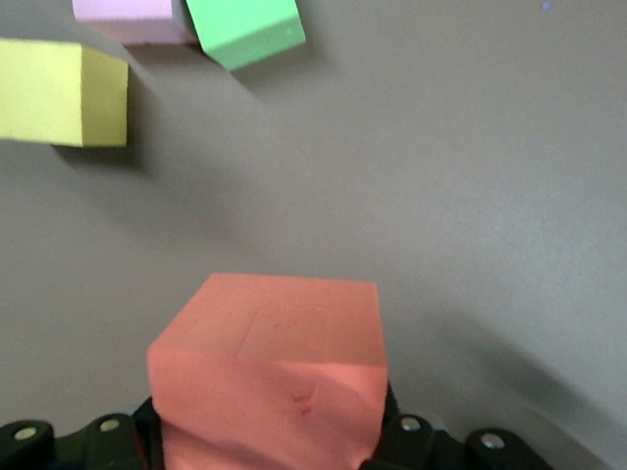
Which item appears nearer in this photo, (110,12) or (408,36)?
(110,12)

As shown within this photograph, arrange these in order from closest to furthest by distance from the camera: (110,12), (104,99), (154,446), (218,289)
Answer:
(154,446), (218,289), (110,12), (104,99)

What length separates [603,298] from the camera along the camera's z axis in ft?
1.119

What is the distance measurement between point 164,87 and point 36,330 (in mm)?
229

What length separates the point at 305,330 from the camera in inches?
4.96

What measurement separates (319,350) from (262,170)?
23.0 centimetres

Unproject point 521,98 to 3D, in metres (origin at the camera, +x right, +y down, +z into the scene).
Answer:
(0.149, -0.098, 0.312)

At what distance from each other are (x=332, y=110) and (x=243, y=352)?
24.0cm

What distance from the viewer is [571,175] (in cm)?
32.2

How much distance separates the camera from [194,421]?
0.118 m

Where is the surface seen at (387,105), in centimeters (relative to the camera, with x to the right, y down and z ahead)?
(5.4, -9.4, 31.6)

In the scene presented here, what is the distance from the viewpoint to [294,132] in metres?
0.321

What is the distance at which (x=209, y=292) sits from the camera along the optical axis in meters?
0.148

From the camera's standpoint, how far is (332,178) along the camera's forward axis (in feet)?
1.075

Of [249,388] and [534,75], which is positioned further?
[534,75]

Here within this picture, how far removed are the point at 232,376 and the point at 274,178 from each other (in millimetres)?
231

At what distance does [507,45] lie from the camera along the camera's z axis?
1.000 feet

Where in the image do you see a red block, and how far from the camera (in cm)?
[266,389], 11.2 cm
